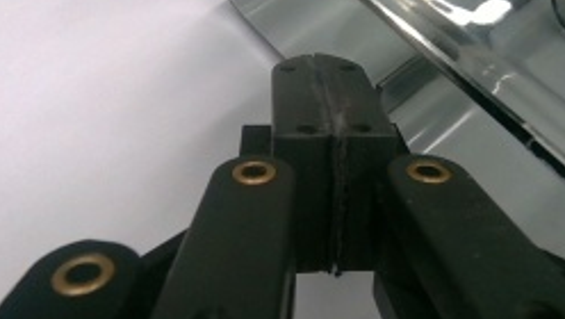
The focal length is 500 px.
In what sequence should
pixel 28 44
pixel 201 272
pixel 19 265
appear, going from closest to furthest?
1. pixel 201 272
2. pixel 19 265
3. pixel 28 44

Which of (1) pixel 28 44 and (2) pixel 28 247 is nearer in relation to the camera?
(2) pixel 28 247

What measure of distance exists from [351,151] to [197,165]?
0.150ft

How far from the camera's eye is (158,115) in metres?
0.12

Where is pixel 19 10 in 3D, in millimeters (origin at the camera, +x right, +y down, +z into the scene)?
(-72, -41, 134)

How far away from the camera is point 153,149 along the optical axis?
4.62 inches

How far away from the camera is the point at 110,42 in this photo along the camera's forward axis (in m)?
0.13

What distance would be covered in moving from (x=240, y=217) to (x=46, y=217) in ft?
0.21

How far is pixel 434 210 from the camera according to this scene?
0.07 metres

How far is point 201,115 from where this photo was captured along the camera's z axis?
12.1 cm

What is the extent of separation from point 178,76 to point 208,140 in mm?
20

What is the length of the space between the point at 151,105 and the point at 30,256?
4.3cm

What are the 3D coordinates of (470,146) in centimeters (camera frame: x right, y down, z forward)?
(4.6, -0.3, 12.0)

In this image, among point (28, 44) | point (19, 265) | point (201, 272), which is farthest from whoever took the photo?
point (28, 44)

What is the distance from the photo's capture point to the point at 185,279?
5.7 centimetres

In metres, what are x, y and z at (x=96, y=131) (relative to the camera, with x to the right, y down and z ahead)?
(-0.045, -0.007, 0.119)

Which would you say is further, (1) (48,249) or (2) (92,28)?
(2) (92,28)

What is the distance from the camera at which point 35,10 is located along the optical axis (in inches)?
5.25

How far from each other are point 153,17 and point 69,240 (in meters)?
0.06

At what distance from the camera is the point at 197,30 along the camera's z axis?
13.0 cm

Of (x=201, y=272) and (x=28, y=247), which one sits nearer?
(x=201, y=272)

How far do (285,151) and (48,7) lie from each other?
0.09 m

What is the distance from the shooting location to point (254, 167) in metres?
0.08
